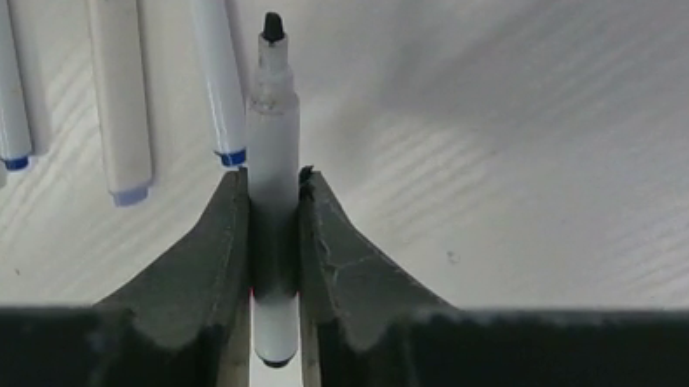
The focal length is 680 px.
Using top-left origin pixel coordinates, which of the blue cap at x=124, y=197 or the black cap at x=272, y=23 has the minimum vertical coordinate?
A: the black cap
B: the blue cap
Answer:
A
Were this image turned on its side clockwise, would the black cap at x=272, y=23 be shown above or below the blue cap at x=124, y=197?
A: above
B: below
Answer:
B
Sliding the black cap at x=272, y=23 toward the blue cap at x=124, y=197? Push it right or left, as the camera sees it?
A: right
B: left
Answer:
B
A robot must reject the incorrect claim about distance to the camera. Which does it reject: the black cap at x=272, y=23 is nearer or the blue cap at x=124, y=197 is nearer?
A: the black cap is nearer
B: the blue cap is nearer
Answer:
B
Trimming the picture strip by strip from its top, does the black cap at x=272, y=23 survive longer than the blue cap at x=124, y=197?
A: yes
B: no
Answer:
B
